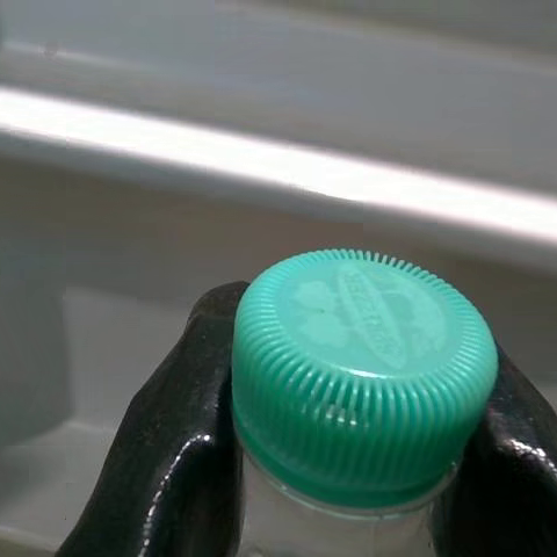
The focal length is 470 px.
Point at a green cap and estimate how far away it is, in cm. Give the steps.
Position in the image: (364, 362)
Opposite edges: (235, 339), (478, 420)
Apparent span = sqrt((478 - 235)^2 + (420 - 339)^2) = 256 px
Physical span ≈ 3.3 cm
Distance = focal length * physical span / apparent span = 470 * 3.3 / 256 = 6.1 cm
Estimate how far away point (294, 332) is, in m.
0.059
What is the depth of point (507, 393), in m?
0.064
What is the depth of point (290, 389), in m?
0.055
